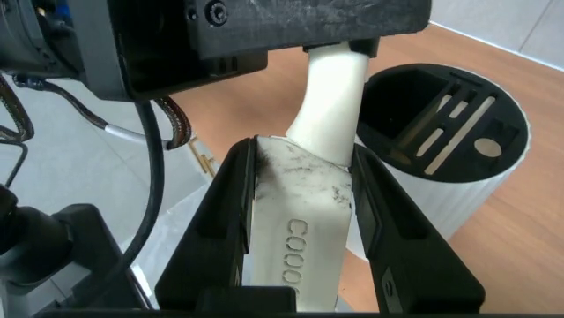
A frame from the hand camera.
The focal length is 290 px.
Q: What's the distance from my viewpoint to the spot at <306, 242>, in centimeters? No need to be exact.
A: around 13 centimeters
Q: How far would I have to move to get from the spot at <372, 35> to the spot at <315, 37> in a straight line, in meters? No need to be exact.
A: around 0.02 meters
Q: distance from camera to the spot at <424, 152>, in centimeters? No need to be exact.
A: around 24 centimeters
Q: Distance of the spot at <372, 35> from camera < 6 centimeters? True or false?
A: false
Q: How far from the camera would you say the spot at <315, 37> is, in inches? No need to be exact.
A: around 4 inches
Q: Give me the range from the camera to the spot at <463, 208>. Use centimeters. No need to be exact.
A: around 25 centimeters
